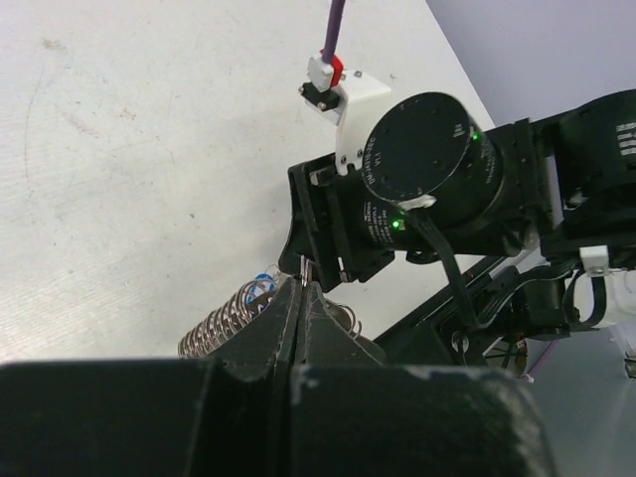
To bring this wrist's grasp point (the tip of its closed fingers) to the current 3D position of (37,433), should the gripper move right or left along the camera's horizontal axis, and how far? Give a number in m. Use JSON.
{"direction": "left", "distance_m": 0.017}

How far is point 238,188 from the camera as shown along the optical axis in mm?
447

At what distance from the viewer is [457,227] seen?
0.686 feet

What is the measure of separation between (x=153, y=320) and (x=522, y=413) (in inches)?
15.20

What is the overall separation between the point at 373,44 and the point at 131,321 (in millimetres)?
532

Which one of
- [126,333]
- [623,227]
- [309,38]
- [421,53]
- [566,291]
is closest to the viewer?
[623,227]

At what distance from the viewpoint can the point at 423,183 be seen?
0.577 ft

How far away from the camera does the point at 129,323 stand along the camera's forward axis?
36.2 centimetres

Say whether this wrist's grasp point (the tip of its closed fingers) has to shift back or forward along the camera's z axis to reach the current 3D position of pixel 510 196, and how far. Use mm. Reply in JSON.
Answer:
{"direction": "forward", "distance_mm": 41}

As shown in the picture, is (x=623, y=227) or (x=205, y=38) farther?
(x=205, y=38)

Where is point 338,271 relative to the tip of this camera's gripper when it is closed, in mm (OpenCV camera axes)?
(22, 5, 155)

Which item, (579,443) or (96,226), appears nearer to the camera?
(96,226)

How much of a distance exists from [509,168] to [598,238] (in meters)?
0.053

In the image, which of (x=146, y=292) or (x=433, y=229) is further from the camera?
(x=146, y=292)

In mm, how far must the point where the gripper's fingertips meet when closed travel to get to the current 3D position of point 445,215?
88

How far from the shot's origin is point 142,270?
0.379 m

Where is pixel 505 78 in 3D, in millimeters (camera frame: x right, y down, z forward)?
(342, -298, 699)

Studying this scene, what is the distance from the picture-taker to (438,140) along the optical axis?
175 mm

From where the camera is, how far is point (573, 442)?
585mm

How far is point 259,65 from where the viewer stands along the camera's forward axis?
50.6 centimetres

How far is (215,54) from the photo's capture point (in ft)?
1.574

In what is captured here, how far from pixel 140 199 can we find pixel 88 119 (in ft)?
0.315

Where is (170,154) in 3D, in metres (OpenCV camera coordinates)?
(-0.157, -0.096, 0.421)

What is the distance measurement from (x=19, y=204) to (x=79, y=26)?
0.208 meters

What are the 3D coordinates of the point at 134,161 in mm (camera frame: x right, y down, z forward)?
(-188, -84, 403)

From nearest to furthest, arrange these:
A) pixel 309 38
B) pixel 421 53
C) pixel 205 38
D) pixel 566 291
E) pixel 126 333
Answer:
pixel 126 333, pixel 566 291, pixel 205 38, pixel 309 38, pixel 421 53

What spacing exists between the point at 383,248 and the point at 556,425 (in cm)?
50.2
